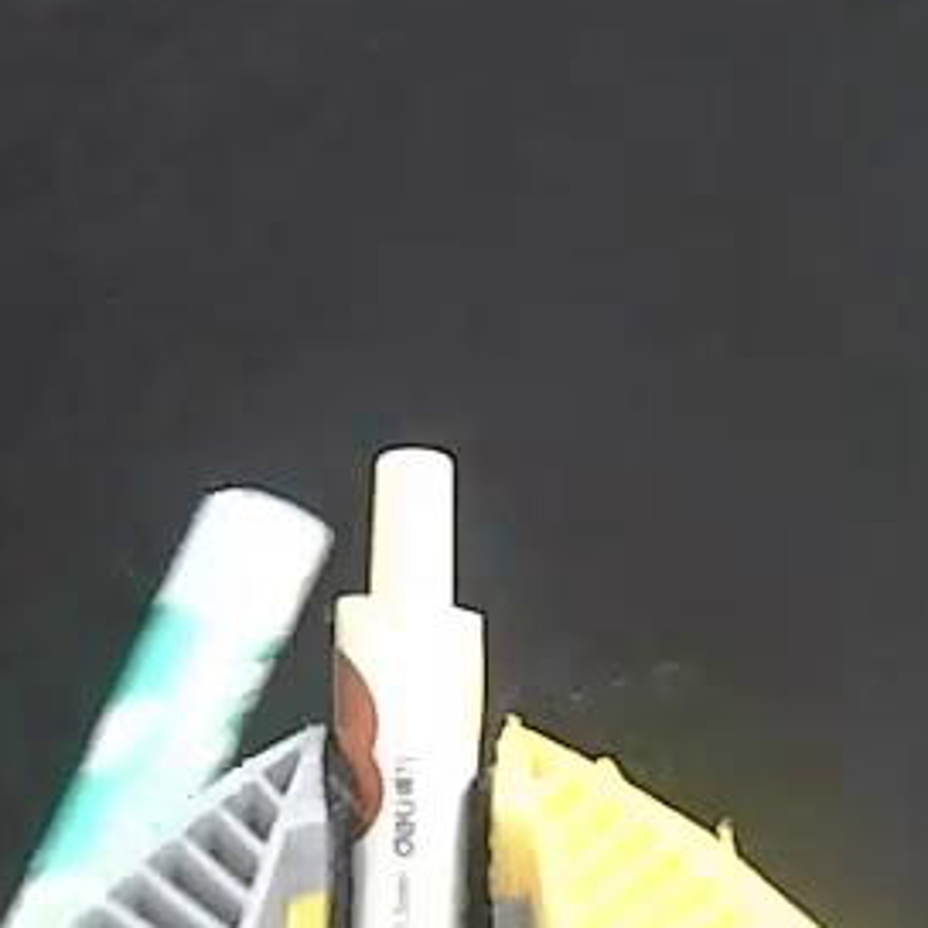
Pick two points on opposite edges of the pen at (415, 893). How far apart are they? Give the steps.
Real span ≈ 1.0 cm
Endpoints: (349, 893), (465, 893)
Span in pixels = 465 - 349 = 116 px
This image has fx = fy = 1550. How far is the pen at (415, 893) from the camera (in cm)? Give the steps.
Distance from the camera = focal length * real span / span in pixels = 1550 * 1.0 / 116 = 13.4 cm
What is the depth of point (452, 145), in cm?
30.5
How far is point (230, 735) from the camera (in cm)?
26.6
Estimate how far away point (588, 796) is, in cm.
12.9
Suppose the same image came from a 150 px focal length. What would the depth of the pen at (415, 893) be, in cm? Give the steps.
Distance from the camera = focal length * real span / span in pixels = 150 * 1.0 / 116 = 1.3 cm
